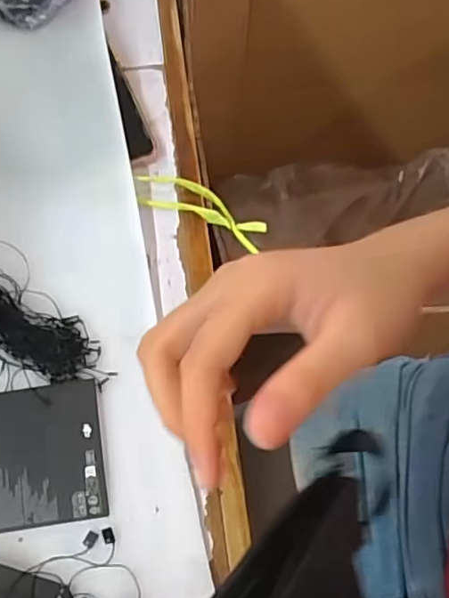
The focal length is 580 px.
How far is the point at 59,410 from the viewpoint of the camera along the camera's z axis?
397mm

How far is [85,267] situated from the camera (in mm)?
444

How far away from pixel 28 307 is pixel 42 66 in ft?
0.725

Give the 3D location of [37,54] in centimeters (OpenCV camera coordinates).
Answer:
(-16.4, -20.5, 52.0)

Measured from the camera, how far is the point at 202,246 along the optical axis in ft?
1.555

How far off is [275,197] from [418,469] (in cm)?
84.1

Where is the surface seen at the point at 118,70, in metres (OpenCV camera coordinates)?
(-0.097, -0.196, 0.538)

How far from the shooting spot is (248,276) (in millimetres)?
224

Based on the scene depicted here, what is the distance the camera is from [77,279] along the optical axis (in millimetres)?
440

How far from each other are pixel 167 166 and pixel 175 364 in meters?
0.317

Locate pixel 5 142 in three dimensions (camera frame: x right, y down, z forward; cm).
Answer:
(-18.4, -12.5, 48.8)

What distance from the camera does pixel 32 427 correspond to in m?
0.390

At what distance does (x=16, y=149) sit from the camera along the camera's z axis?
0.484m

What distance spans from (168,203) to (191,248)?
0.046m

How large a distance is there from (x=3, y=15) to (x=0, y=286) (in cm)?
26.7

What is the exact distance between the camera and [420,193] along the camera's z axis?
108.2cm

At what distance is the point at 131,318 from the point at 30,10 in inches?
11.75

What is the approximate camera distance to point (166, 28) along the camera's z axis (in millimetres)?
601
